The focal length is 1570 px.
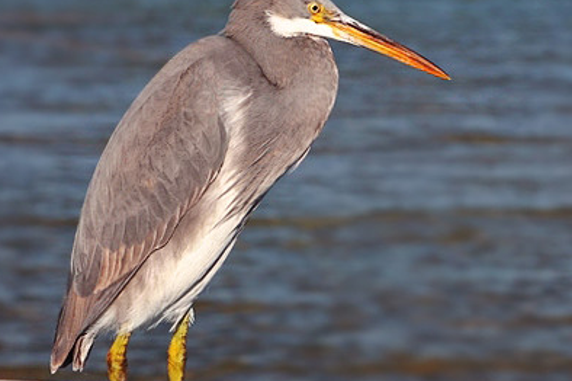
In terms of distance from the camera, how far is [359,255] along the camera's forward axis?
10403 mm

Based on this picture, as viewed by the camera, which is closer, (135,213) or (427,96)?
(135,213)

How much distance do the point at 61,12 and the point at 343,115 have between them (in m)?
20.9

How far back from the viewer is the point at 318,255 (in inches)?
408

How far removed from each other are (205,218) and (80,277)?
0.33m

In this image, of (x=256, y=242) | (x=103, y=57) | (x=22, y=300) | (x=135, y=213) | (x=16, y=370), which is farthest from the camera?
(x=103, y=57)

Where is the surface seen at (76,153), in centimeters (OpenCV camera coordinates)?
(-200, -35, 1507)

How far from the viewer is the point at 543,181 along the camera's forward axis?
539 inches

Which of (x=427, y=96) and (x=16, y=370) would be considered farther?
(x=427, y=96)

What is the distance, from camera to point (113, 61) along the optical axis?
84.0 ft

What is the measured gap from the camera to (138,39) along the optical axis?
29654 millimetres

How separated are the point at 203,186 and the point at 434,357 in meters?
4.96

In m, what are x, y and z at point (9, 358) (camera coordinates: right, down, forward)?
(-1.37, 0.83, 7.89)

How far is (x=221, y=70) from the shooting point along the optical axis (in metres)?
3.28

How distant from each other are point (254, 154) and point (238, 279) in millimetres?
6430

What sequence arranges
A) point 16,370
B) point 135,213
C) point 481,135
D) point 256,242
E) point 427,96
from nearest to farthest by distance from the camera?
point 135,213
point 16,370
point 256,242
point 481,135
point 427,96

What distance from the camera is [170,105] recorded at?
3.30m

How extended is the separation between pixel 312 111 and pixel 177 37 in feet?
89.3

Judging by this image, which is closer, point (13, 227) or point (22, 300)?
point (22, 300)

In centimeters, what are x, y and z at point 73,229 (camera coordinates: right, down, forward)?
(-149, 27, 1110)

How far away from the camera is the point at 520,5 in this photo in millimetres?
45061

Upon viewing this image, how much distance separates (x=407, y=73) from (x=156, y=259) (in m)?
20.7

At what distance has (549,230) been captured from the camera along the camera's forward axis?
11.3 m
